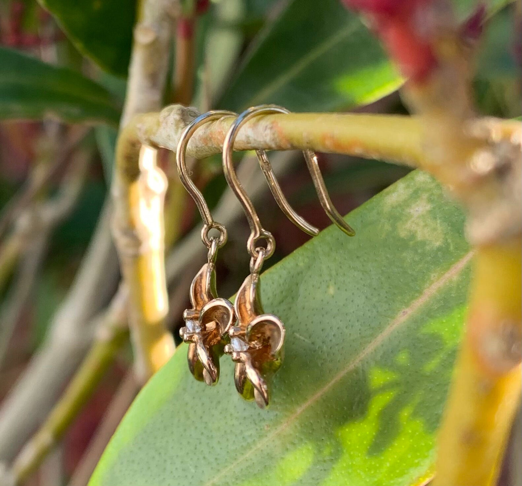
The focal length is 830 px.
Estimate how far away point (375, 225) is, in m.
0.071
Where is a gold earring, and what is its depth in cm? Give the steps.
Position in the image: (203, 284)
Endpoints: (199, 117), (209, 384)
Apparent size = √((209 − 199)² + (384 − 117)²) = 267 px
Real size ≈ 2.2 cm
Distance = focal length × real size ÷ apparent size = 830 × 2.2 ÷ 267 = 6.8 cm
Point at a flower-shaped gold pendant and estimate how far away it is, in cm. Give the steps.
Position in the image: (254, 343)
Endpoints: (251, 274), (261, 407)
Apparent size = √((261 − 251)² + (407 − 274)²) = 133 px
Real size ≈ 1.1 cm
Distance = focal length × real size ÷ apparent size = 830 × 1.1 ÷ 133 = 6.9 cm
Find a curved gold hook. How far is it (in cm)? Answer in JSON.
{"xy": [270, 179], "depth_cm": 7.2}
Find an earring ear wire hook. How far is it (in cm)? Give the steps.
Position in the image: (274, 181)
Endpoints: (230, 127), (349, 235)
Apparent size = √((349 − 230)² + (235 − 127)²) = 161 px
Real size ≈ 1.4 cm
Distance = focal length × real size ÷ apparent size = 830 × 1.4 ÷ 161 = 7.2 cm
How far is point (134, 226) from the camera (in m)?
0.084
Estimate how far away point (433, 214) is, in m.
0.069
